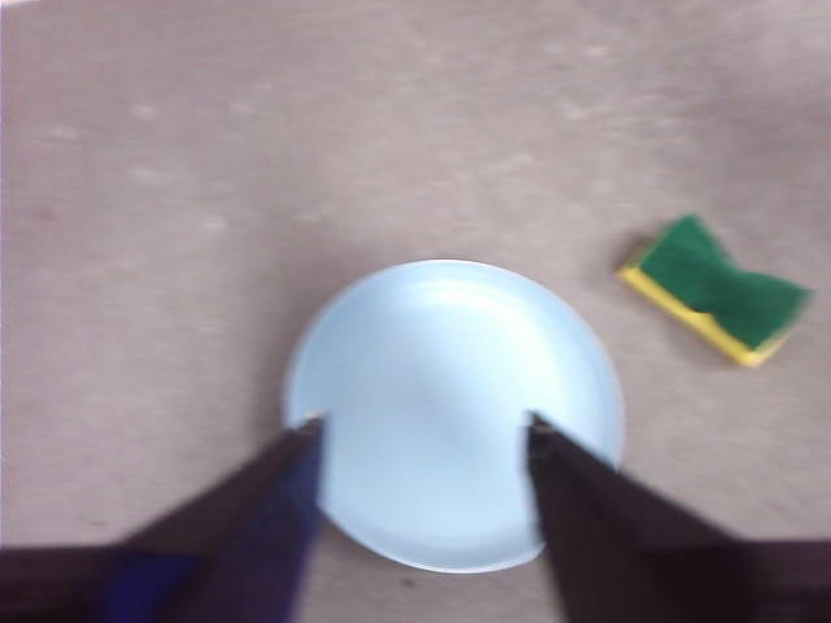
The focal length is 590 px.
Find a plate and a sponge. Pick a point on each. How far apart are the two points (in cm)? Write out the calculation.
Plate: at (447, 391), depth ≈ 38.7 cm
Sponge: at (716, 287), depth ≈ 40.0 cm
Difference across the image ≈ 19.4 cm
Depth difference = 40.0 − 38.7 = 1.3 cm
Total distance = √(difference across the image² + depth difference²) = √(19.4² + 1.3²) = 19.4 cm
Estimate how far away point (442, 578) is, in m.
0.34
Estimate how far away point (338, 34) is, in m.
0.58
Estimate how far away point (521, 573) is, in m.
0.34
